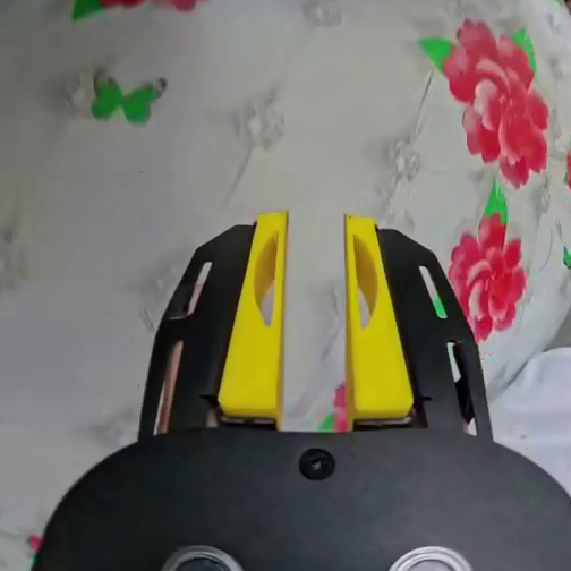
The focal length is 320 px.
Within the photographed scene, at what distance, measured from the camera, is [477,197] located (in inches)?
7.52

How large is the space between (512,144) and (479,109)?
47 mm

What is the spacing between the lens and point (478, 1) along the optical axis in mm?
162

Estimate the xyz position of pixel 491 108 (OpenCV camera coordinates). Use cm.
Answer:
(15.6, -12.9, 18.3)

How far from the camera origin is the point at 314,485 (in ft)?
0.167

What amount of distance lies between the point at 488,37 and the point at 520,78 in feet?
0.169

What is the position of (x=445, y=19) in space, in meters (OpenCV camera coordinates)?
(0.113, -0.187, 0.156)

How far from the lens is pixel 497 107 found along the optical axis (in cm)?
18.5

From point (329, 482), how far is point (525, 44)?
36.3 cm

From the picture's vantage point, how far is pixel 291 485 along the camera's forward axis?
0.051 m

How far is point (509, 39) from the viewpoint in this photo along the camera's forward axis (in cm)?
18.0

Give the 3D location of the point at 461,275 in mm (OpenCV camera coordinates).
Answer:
(119, -3, 197)

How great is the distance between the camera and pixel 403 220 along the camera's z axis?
180 mm

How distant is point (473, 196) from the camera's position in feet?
0.621

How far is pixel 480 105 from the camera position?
7.13 inches

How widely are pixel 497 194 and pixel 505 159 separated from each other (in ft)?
0.108
